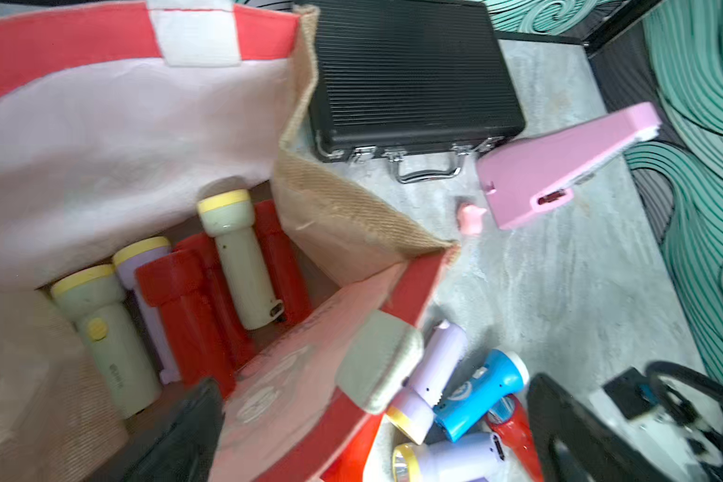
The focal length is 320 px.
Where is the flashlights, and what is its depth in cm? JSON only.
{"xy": [240, 259], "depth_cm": 29.2}
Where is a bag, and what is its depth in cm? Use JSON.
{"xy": [74, 40], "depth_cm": 14.4}
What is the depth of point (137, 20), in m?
0.150
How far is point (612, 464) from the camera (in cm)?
6.1
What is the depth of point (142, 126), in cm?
20.8
